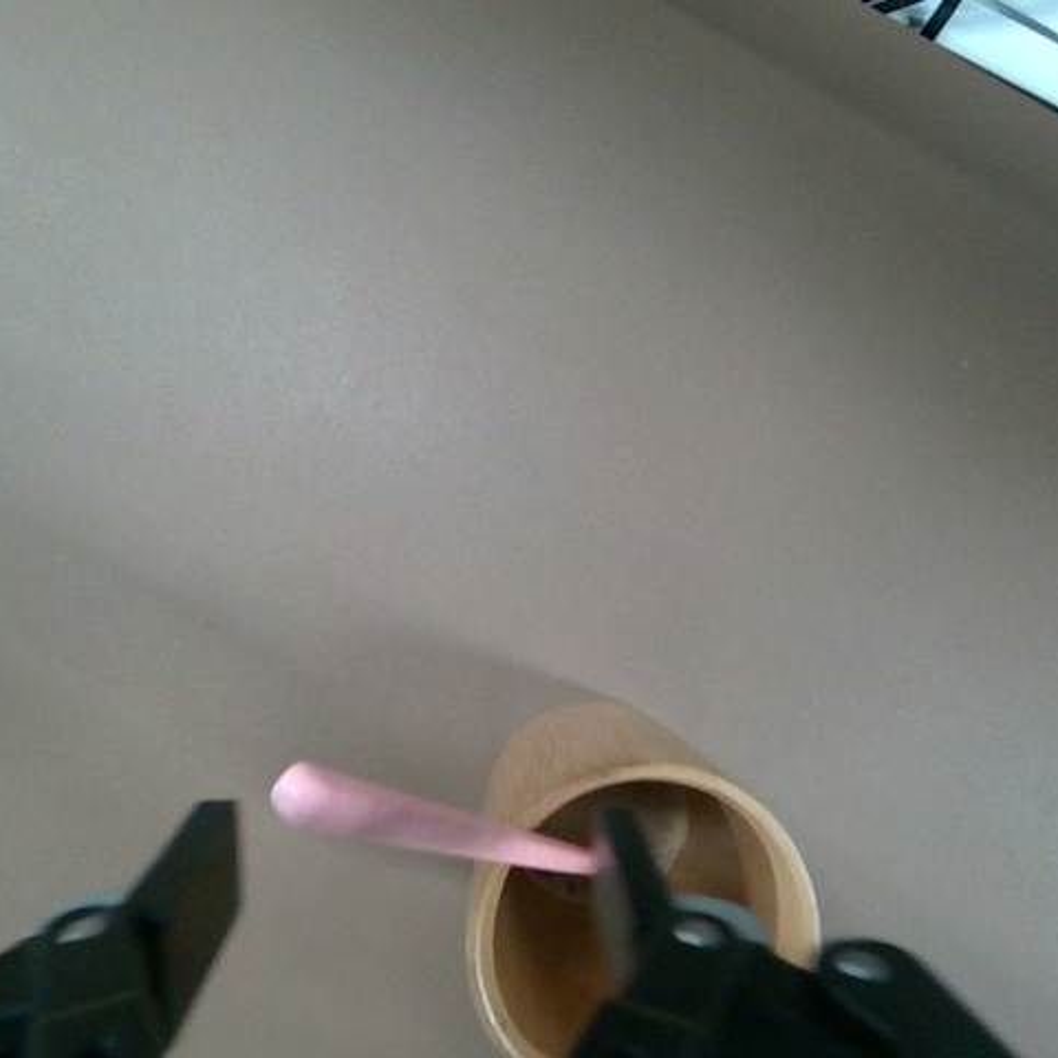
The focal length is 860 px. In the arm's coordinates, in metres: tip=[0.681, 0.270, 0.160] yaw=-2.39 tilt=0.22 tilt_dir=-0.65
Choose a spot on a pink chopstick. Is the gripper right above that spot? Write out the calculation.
Pink chopstick: pixel (433, 823)
Spot straight below the gripper: (463, 732)
Error right in the picture ≈ 0.003 m
Error up in the picture ≈ 0.006 m, ignoring height (the point only appears below the landing spot because of the viewpoint)
Picture right, in the arm's axes = (cos(yaw), sin(yaw)) = (cos(-2.39), sin(-2.39)) = (-0.731, -0.683)
Picture up, in the arm's axes = (-sin(yaw), cos(yaw)) = (0.683, -0.731)
Move = error right × picture right + error up × picture up = 0.003 × (-0.731, -0.683) + 0.006 × (0.683, -0.731) = (0.002, -0.006) m
Goal = tip + move = (0.681, 0.270) + (0.002, -0.006) = (0.683, 0.264) m
Distance to move = √(0.002² + (-0.006)²) = 0.006 m
Lined up (within 0.02 m)? 0.006 < 0.02, so yes
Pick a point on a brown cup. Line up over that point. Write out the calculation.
Brown cup: pixel (543, 966)
Spot straight below the gripper: (463, 732)
Error right in the picture ≈ 0.026 m
Error up in the picture ≈ -0.056 m
Picture right, in the arm's axes = (cos(yaw), sin(yaw)) = (cos(-2.39), sin(-2.39)) = (-0.731, -0.683)
Picture up, in the arm's axes = (-sin(yaw), cos(yaw)) = (0.683, -0.731)
Move = error right × picture right + error up × picture up = 0.026 × (-0.731, -0.683) + (-0.056) × (0.683, -0.731) = (-0.057, 0.023) m
Goal = tip + move = (0.681, 0.270) + (-0.057, 0.023) = (0.624, 0.293) m
Distance to move = √((-0.057)² + 0.023²) = 0.061 m
Lined up already (within 0.02 m)? 0.061 ≥ 0.02, so no
